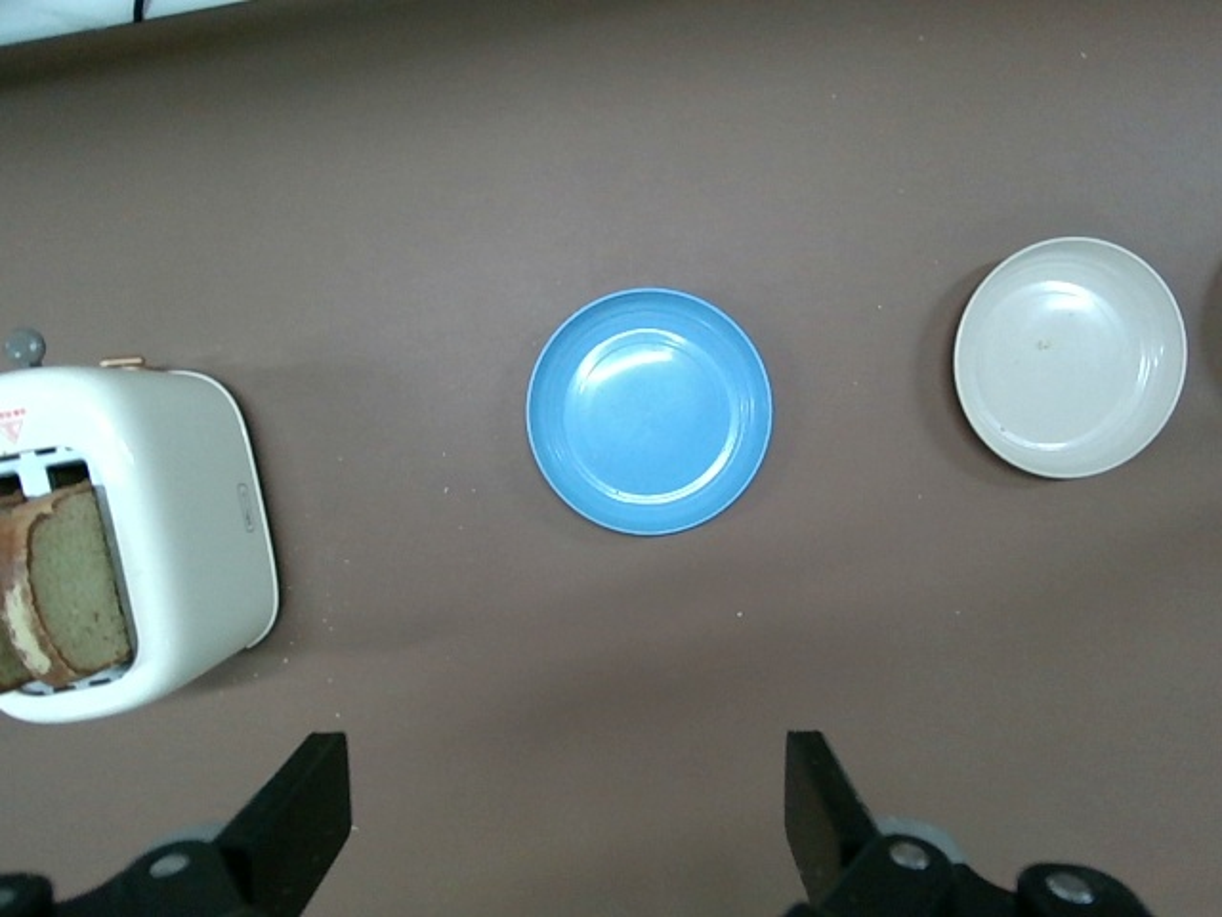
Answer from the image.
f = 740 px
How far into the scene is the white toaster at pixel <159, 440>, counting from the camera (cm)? approx. 48.0 cm
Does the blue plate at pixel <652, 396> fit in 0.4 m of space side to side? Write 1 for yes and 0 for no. 1
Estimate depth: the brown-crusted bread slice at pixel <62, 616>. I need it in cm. approx. 40.8 cm
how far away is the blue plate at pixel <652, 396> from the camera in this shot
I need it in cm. approx. 61.3 cm
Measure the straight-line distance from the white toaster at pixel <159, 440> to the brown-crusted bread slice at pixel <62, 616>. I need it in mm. approx. 124 mm
